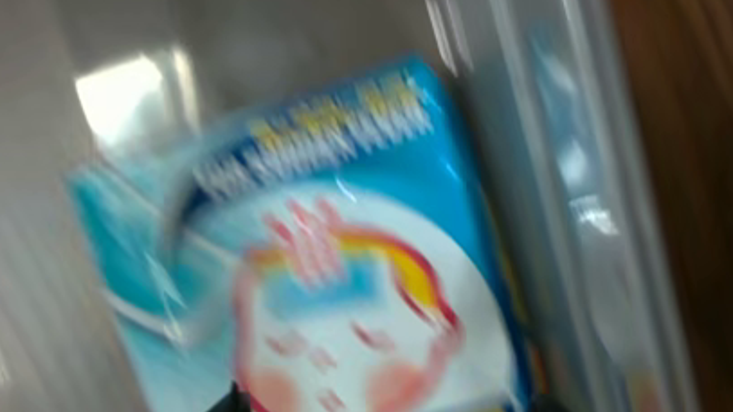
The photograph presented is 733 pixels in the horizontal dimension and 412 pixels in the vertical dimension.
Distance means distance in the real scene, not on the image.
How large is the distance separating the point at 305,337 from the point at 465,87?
89mm

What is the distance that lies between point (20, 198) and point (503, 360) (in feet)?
0.530

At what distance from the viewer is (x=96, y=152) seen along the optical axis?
0.191 m

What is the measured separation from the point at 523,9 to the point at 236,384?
0.458 feet

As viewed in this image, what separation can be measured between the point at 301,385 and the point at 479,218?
0.068m

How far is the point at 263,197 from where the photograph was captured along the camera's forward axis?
0.160 metres

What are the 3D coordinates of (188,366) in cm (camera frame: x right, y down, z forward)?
(-5.1, 4.6, 16.9)

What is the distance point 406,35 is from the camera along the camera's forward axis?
180 millimetres

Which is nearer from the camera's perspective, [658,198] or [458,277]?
[458,277]

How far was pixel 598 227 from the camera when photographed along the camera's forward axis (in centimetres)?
18.2

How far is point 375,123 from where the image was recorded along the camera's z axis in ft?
0.507

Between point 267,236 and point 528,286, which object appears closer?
point 267,236

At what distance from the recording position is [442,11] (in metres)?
0.179

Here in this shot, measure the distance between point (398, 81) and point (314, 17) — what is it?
0.046 m

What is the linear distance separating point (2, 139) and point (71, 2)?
5.0 cm

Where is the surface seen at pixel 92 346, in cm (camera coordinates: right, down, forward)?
(-9.2, 4.8, 19.9)

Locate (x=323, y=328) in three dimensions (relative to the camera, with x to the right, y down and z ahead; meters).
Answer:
(-0.012, 0.034, 0.161)

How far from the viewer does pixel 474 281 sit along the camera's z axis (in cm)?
15.5

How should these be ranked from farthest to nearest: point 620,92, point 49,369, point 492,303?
point 49,369 → point 620,92 → point 492,303

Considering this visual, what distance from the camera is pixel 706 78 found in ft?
0.574

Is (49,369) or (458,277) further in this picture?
(49,369)

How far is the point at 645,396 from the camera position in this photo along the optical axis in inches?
7.38

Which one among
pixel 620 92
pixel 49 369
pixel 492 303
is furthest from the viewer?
pixel 49 369
